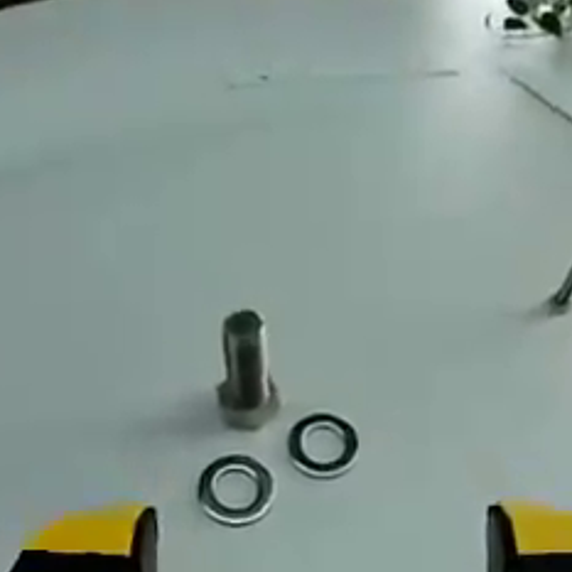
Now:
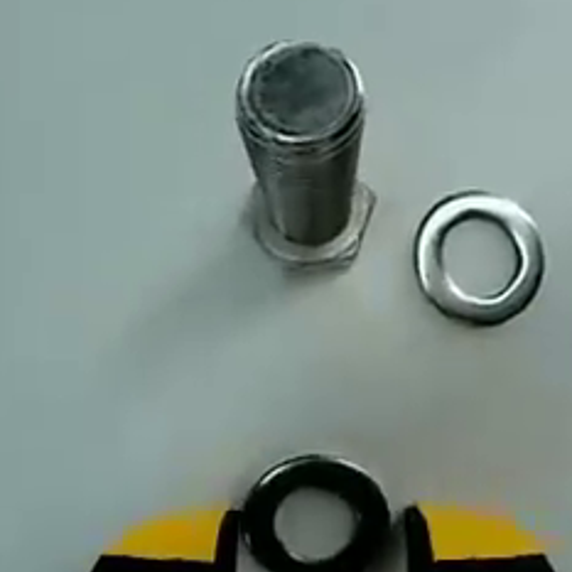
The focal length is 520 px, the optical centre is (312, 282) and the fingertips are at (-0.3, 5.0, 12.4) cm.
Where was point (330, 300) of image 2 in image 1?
[241, 440]
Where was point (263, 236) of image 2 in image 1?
[225, 401]
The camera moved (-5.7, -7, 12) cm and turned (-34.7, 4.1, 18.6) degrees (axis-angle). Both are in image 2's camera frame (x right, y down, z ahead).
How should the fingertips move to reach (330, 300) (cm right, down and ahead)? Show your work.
In image 1: (241, 440)
Lens distortion: too large to triangulate
Depth ≈ 13.2 cm
Right of the camera = (x − centre x) × depth / focal length = (330 − 312) × 13.2 / 520 = 0.5 cm
Down from the camera = (y − centre y) × depth / focal length = (300 − 282) × 13.2 / 520 = 0.5 cm
From the fingertips = (right, down, depth) − fingertips = (0.5, 0.5, 13.2) − (-0.3, 5.0, 12.4) = (0.8, -4.5, 0.8) cm
Between the fingers? no
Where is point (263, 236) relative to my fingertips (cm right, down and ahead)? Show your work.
In image 1: (225, 401)
Lens distortion: too large to triangulate
Depth ≈ 13.2 cm
Right of the camera = (x − centre x) × depth / focal length = (263 − 312) × 13.2 / 520 = -1.2 cm
Down from the camera = (y − centre y) × depth / focal length = (236 − 282) × 13.2 / 520 = -1.2 cm
From the fingertips = (right, down, depth) − fingertips = (-1.2, -1.2, 13.2) − (-0.3, 5.0, 12.4) = (-0.9, -6.2, 0.8) cm
Between the fingers? no
